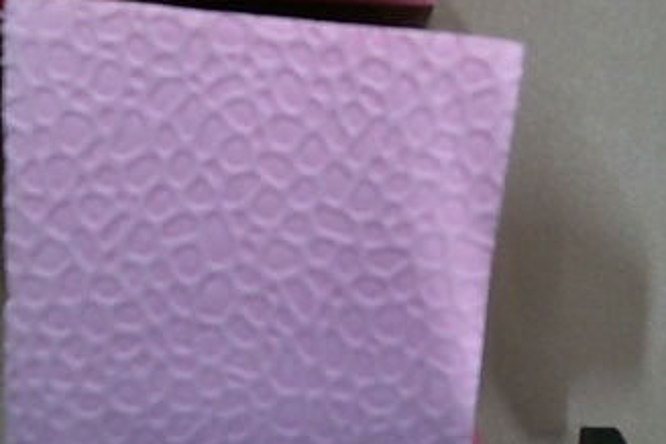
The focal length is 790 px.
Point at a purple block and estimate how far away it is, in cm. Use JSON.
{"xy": [253, 200], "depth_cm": 9.3}
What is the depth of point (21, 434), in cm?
9.9
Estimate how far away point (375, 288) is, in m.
0.09
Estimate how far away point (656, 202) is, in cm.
15.4
